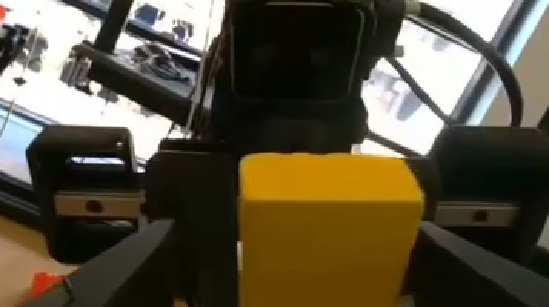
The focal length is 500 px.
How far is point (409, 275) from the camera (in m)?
0.10
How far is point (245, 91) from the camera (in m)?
0.19
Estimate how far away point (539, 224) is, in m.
0.19
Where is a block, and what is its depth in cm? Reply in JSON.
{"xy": [329, 292], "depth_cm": 10.0}
